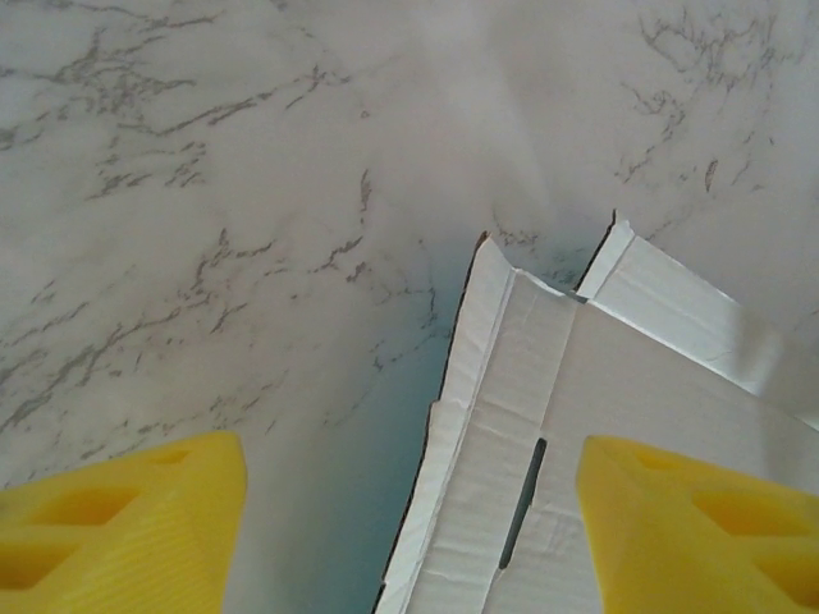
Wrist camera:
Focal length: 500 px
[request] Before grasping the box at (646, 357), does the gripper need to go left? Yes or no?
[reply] No.
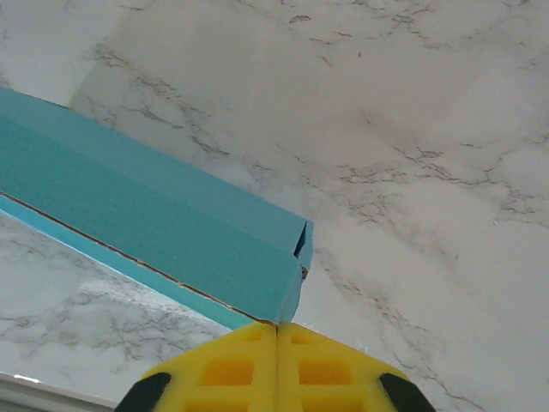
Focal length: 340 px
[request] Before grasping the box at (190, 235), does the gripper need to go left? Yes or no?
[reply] Yes.
